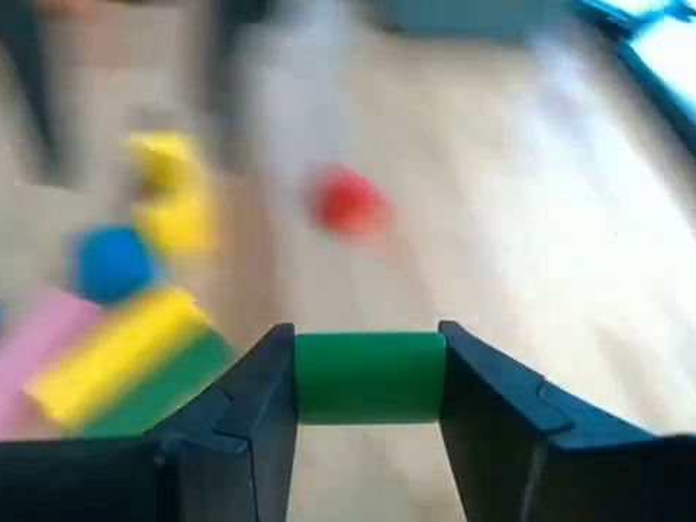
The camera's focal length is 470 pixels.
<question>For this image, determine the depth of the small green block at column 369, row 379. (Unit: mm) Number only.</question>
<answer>93</answer>
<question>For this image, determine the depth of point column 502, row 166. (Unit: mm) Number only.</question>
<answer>340</answer>
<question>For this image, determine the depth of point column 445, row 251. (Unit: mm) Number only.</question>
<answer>288</answer>
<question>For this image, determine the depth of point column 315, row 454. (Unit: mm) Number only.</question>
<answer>210</answer>
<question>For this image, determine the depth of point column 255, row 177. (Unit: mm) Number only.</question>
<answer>294</answer>
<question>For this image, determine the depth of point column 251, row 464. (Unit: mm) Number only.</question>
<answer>60</answer>
